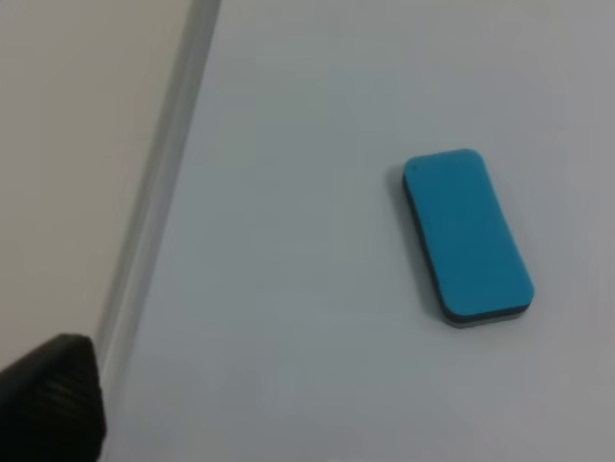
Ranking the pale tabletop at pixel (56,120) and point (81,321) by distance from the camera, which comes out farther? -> the pale tabletop at pixel (56,120)
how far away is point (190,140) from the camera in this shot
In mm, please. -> 460mm
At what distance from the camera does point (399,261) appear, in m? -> 0.406m
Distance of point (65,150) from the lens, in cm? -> 46.5cm
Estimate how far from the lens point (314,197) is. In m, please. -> 0.431m
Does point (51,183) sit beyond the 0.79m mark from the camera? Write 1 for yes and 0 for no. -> 0
